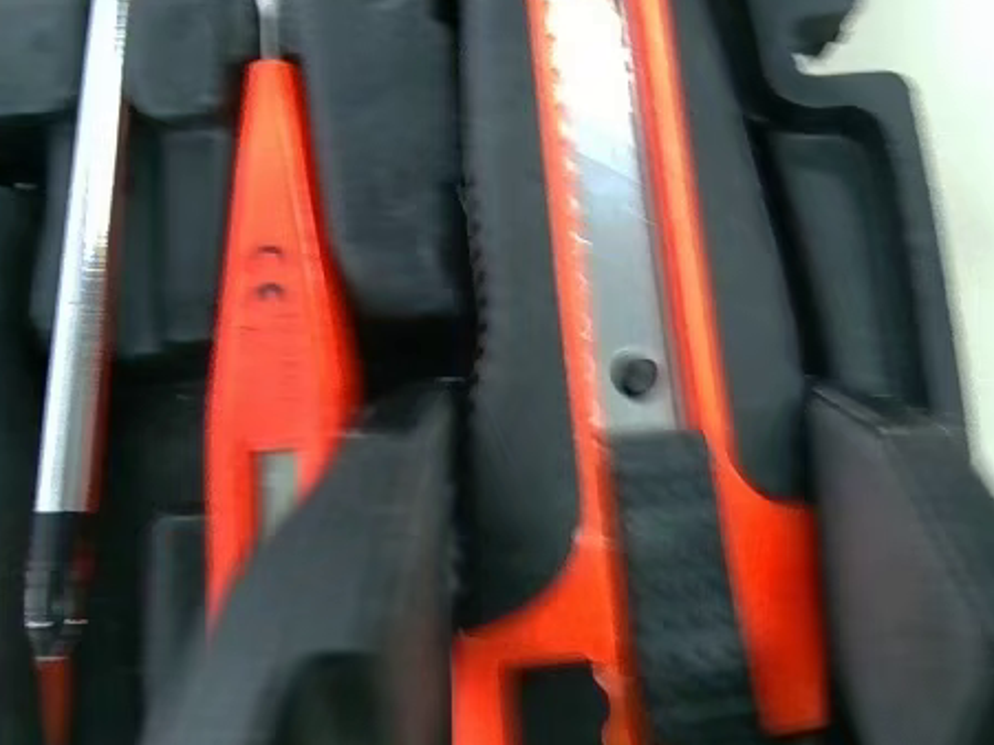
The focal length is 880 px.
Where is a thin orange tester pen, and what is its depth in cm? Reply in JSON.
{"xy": [269, 314], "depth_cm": 10.2}
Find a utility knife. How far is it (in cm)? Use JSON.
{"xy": [613, 314], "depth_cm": 10.1}
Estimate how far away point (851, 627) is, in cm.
8.8
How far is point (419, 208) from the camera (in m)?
0.105
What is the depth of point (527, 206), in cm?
10.5
